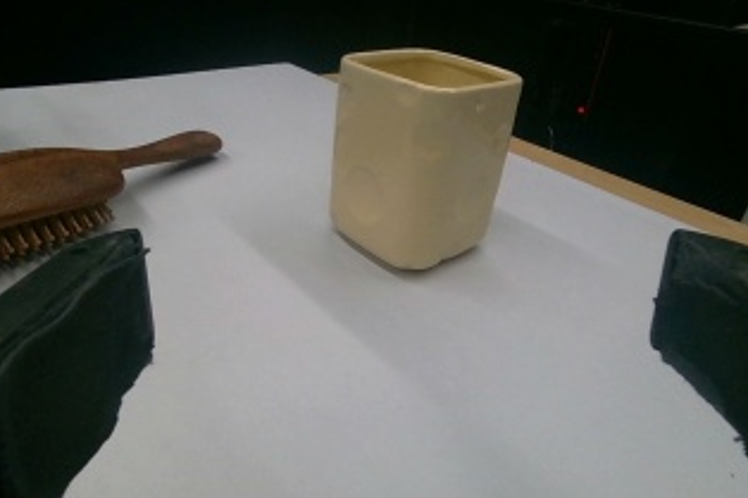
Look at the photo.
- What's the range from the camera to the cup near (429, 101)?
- 0.245 m.
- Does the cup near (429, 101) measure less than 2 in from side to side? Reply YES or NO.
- NO.
